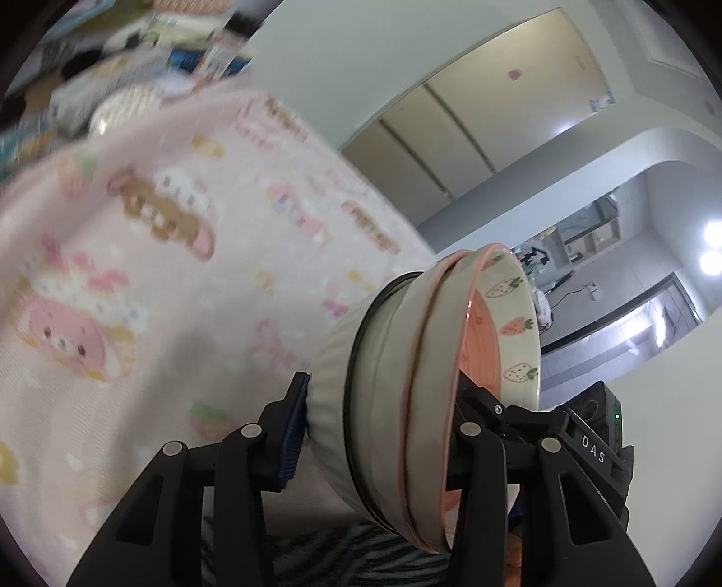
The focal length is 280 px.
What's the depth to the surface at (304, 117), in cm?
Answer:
137.0 centimeters.
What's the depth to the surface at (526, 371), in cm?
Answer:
14.1 centimeters.
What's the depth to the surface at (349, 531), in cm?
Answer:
11.3 centimeters.
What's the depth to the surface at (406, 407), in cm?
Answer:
6.9 centimeters.
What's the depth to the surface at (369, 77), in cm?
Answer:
116.3 centimeters.
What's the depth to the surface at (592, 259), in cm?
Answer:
173.8 centimeters.
